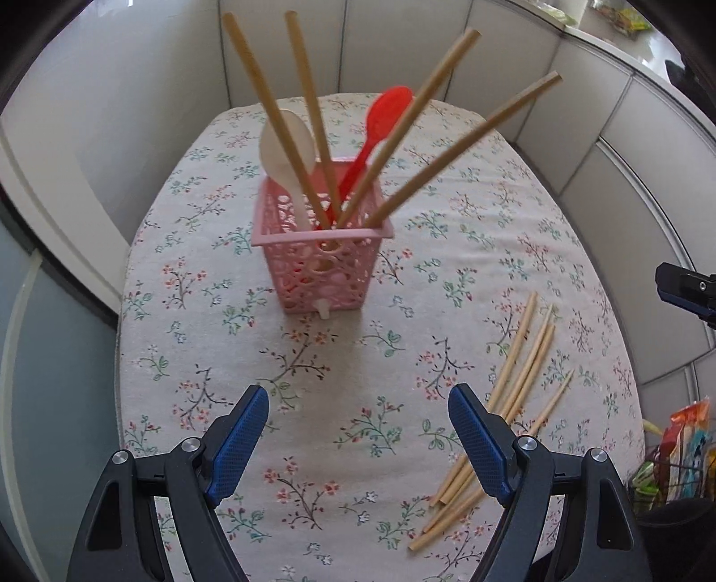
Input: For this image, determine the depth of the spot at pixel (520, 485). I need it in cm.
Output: about 5.4 cm
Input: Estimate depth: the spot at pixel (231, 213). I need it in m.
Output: about 0.273 m
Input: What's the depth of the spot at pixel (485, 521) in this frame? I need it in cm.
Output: about 16.7 cm
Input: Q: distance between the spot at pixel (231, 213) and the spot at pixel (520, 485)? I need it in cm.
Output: about 33.0 cm
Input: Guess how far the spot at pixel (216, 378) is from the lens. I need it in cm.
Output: about 19.7 cm
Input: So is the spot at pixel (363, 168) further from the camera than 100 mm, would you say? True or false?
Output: true
